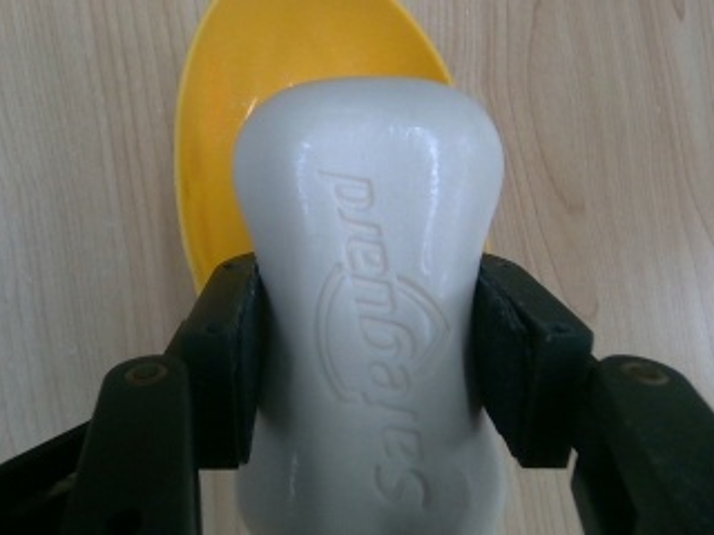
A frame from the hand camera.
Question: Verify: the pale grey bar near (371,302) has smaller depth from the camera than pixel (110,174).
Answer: yes

